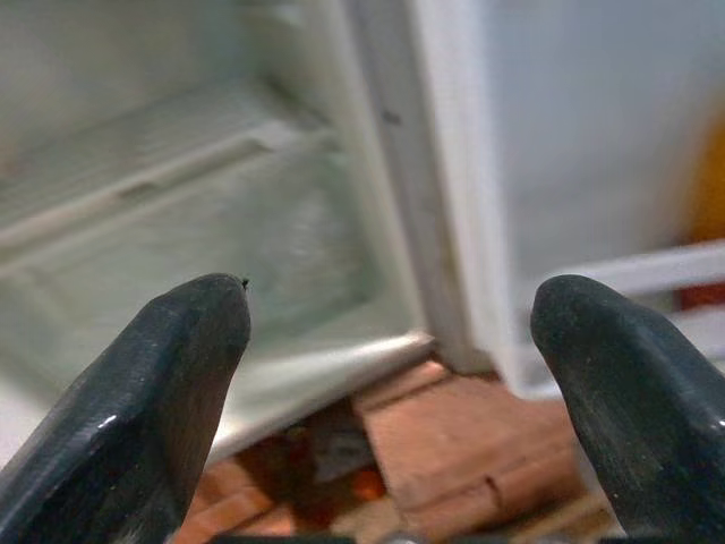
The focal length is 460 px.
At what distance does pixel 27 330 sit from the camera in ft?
1.423

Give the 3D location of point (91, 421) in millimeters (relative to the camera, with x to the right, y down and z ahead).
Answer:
(-33, 18, 56)

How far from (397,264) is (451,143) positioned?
0.664 ft

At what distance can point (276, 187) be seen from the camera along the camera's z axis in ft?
1.502

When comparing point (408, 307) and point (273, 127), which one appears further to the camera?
point (408, 307)

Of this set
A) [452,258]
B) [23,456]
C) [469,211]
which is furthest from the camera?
[452,258]

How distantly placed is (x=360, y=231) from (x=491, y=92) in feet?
0.974

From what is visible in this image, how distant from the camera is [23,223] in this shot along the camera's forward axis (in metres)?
0.401

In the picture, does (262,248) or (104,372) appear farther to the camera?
(262,248)

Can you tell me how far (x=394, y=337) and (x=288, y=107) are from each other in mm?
271

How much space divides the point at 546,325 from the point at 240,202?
15.66 inches

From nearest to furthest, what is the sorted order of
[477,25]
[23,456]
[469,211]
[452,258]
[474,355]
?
[23,456], [477,25], [469,211], [452,258], [474,355]

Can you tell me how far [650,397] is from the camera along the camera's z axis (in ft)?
0.211

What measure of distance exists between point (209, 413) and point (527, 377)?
13.23 inches

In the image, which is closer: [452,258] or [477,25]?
[477,25]

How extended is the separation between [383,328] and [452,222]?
22.6cm

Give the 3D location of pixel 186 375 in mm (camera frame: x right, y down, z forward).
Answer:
(-27, 15, 68)

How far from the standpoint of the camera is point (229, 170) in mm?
428

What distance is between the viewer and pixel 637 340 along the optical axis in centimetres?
6.9

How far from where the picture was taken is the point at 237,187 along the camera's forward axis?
44.1 cm

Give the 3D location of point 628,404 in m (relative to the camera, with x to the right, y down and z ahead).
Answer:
(0.040, 0.020, 0.069)

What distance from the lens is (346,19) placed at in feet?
1.032

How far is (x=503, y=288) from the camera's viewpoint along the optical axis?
1.041 ft
